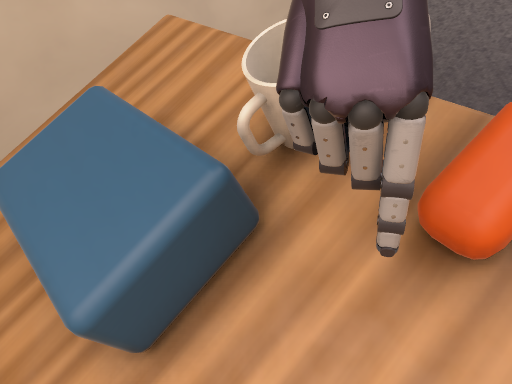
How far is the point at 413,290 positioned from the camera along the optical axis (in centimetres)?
26.6

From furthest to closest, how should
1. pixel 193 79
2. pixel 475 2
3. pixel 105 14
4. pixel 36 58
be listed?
pixel 475 2, pixel 105 14, pixel 36 58, pixel 193 79

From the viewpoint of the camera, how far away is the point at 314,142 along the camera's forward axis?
0.187 metres

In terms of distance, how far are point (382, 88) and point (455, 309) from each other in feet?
0.594

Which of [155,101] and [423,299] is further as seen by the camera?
[155,101]

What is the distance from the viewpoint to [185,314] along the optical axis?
319mm

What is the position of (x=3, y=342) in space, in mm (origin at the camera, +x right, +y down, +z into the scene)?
(-253, 151, 372)

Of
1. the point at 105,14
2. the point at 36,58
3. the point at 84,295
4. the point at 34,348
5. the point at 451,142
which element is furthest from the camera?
the point at 105,14

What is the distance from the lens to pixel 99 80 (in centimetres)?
59.2

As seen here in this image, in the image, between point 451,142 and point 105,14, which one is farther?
point 105,14

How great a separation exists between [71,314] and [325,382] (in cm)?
17.7

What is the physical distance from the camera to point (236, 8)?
1.613 metres

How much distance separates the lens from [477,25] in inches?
55.01

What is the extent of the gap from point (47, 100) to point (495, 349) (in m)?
1.414

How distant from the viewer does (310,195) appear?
0.339 metres

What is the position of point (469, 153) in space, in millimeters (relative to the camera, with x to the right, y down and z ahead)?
(147, -26, 256)

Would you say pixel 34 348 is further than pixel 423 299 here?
Yes

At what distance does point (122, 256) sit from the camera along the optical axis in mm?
258

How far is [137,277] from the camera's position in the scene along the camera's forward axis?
0.846ft

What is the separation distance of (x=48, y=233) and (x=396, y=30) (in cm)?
28.5

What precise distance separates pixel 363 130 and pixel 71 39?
1.356 metres

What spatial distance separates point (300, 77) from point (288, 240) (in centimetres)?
18.5

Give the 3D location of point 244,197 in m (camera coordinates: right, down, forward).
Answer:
(-0.009, 0.004, 0.303)
